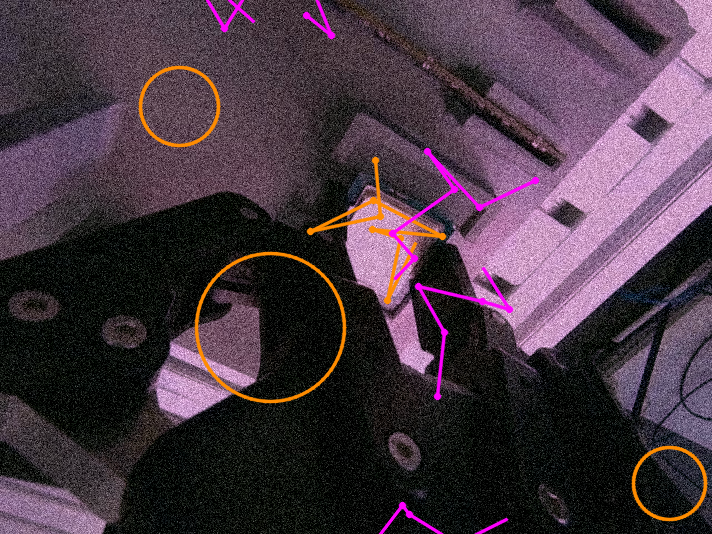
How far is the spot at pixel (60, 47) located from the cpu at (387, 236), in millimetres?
120

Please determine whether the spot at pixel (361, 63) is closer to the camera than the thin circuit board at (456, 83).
no

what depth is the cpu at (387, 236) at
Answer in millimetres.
146

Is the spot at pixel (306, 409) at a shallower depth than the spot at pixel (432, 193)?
yes

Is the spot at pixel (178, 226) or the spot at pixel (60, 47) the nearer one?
spot at pixel (178, 226)

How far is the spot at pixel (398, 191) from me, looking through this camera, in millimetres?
142

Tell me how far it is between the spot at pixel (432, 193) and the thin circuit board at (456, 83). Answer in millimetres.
41

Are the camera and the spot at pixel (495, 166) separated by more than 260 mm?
no

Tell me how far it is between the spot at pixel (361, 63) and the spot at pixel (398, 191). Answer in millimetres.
42

